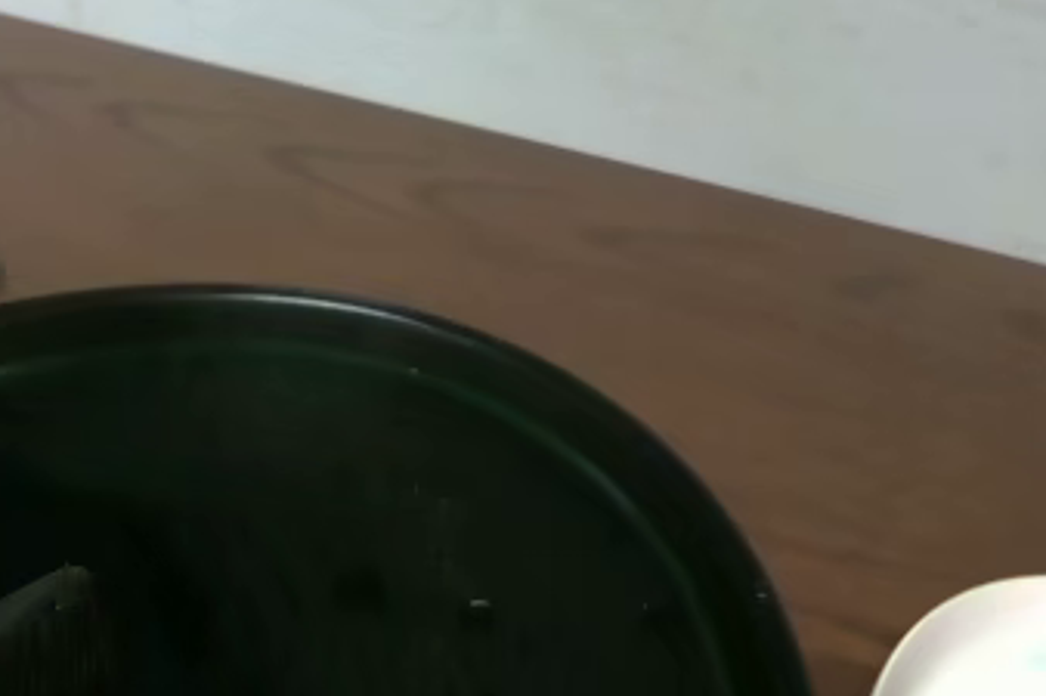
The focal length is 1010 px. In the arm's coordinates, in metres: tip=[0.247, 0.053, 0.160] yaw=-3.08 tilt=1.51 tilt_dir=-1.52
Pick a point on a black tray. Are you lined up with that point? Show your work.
Black tray: at (437, 601)
Spot straight below the gripper: below the image
Error right in the image ≈ -0.031 m
Error up in the image ≈ 0.166 m
Image right, in the arm's axes = (cos(yaw), sin(yaw)) = (cos(-3.08), sin(-3.08)) = (-0.998, -0.062)
Image up, in the arm's axes = (-sin(yaw), cos(yaw)) = (0.062, -0.998)
Move = error right × image right + error up × image up = -0.031 × (-0.998, -0.062) + 0.166 × (0.062, -0.998) = (0.041, -0.164) m
Target = tip + move = (0.247, 0.053) + (0.041, -0.164) = (0.288, -0.111) m
Length of the move = √(0.041² + (-0.164)²) = 0.169 m
Lined up (within 0.02 m)? 0.169 ≥ 0.02, so no
